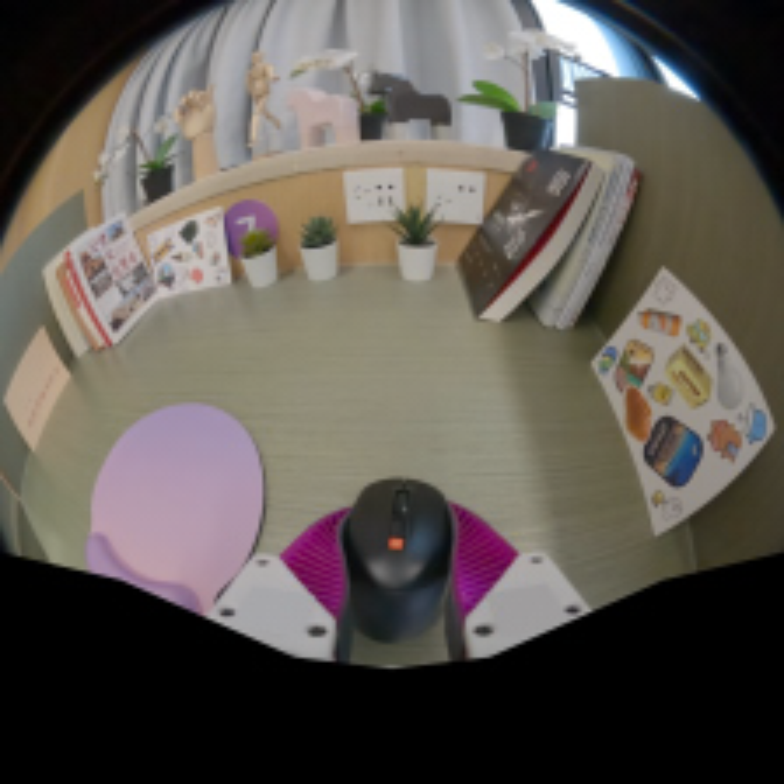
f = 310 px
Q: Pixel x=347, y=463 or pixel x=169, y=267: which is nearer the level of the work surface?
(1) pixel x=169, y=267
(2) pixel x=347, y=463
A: (2)
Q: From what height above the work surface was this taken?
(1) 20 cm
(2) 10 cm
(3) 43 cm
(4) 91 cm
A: (1)
